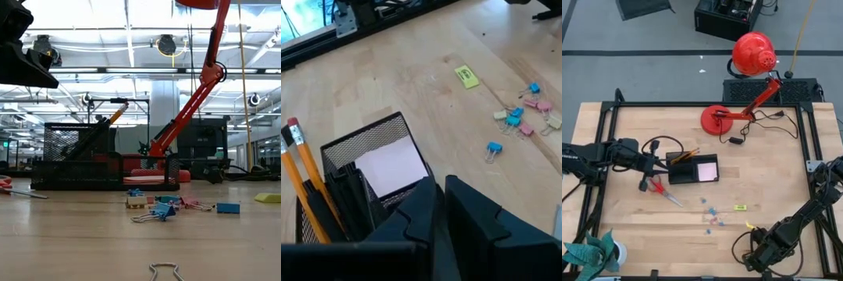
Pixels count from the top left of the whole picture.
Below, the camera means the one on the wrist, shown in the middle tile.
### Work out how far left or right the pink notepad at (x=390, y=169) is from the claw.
left: 3.6 cm

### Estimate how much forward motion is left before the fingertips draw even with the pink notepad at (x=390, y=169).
roughly 17.8 cm

